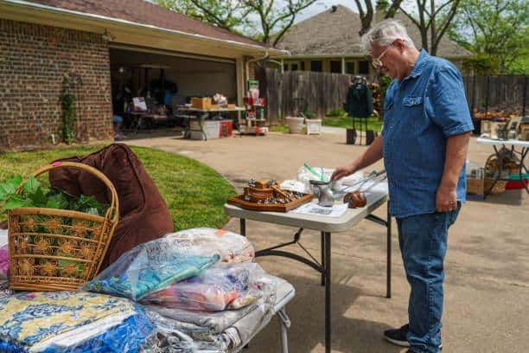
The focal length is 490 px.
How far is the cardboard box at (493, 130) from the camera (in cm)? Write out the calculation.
Edges: (480, 123), (506, 123)
Physical span ≈ 37.3 cm
Span in pixels = 506 − 480 = 26 px
Depth = focal length × physical span ÷ span in pixels = 490 × 37.3 ÷ 26 = 703.0 cm
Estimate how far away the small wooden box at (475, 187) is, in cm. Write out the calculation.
Edges: (466, 186), (484, 186)
Physical span ≈ 24.8 cm
Span in pixels = 484 − 466 = 18 px
Depth = focal length × physical span ÷ span in pixels = 490 × 24.8 ÷ 18 = 675.1 cm
